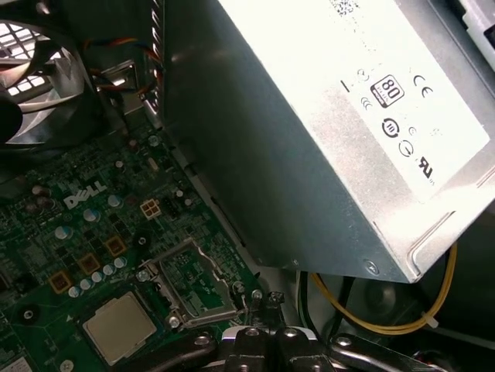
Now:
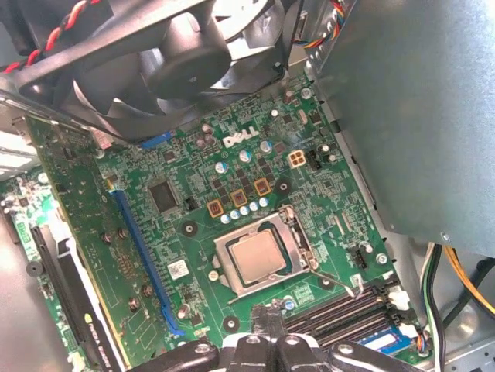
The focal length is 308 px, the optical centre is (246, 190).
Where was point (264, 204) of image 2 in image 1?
[121, 264]
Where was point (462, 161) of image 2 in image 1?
[280, 188]
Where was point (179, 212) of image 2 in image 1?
[12, 297]
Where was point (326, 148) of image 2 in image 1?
[179, 193]
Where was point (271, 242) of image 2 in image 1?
[135, 306]
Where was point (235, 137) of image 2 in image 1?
[79, 196]
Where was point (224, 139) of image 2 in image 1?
[65, 200]
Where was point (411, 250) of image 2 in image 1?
[287, 280]
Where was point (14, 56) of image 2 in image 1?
out of view
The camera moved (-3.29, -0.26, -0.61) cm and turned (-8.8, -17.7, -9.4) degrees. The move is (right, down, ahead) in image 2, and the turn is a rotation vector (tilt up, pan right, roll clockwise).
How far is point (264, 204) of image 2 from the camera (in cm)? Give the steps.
In image 1: (121, 264)
Lens distortion: small
Without the rotation = (121, 264) rotated by (8.8, 17.7, 9.4) degrees = (218, 200)
Parallax in x = 218 - 264 = -46 px
Pixels from centre = 218 - 246 = -28 px
Depth = (focal length · move right - pixels from centre · move ahead) / parallax = (308 · (-3.29) - (-28) · (-0.61)) / (-46) = (-1013.32 - 17.08) / (-46) = -1030.4 / (-46) = 22.4 cm
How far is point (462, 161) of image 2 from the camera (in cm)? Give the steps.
In image 1: (280, 188)
Lens distortion: small
Without the rotation = (280, 188) rotated by (8.8, 17.7, 9.4) degrees = (388, 152)
Parallax in x = 388 - 462 = -74 px
Pixels from centre = 388 - 246 = 142 px
Depth = (focal length · move right - pixels from centre · move ahead) / parallax = (308 · (-3.29) - 142 · (-0.61)) / (-74) = (-1013.32 - (-86.62)) / (-74) = -926.7 / (-74) = 12.5 cm
